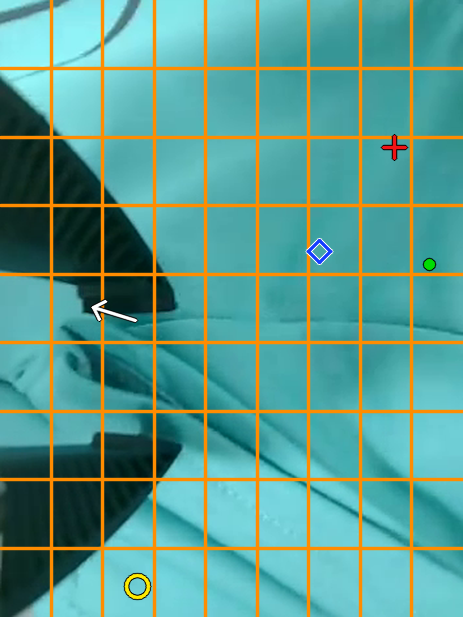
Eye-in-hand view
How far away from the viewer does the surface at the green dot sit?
The depth is 12 cm.
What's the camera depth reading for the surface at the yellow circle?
It's 14 cm away.
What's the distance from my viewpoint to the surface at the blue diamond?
That's 13 cm.
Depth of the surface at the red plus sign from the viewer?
Somewhere near 12 cm.
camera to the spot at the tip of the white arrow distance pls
Roughly 13 cm from the viewpoint.
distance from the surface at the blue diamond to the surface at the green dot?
Just about 2 cm.
